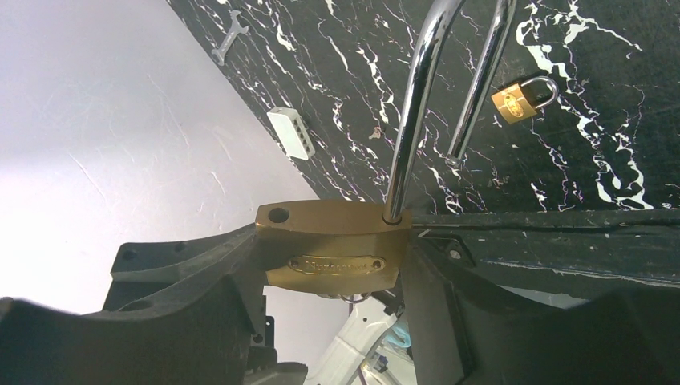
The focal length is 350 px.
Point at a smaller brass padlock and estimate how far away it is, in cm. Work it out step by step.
Position in the image: (513, 102)
Edge pixels: (520, 83), (535, 114)
Span in the image = sqrt((535 - 520)^2 + (114 - 83)^2) = 34 px
Actual span: about 3.2 cm
Distance = focal length * actual span / span in the image = 350 * 3.2 / 34 = 32.9 cm
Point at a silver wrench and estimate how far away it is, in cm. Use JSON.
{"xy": [236, 30], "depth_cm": 58.1}
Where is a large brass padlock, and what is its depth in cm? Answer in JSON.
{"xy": [331, 250], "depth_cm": 13.1}
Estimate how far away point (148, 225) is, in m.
0.70
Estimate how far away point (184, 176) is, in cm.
73.7
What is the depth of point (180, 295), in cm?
8.1
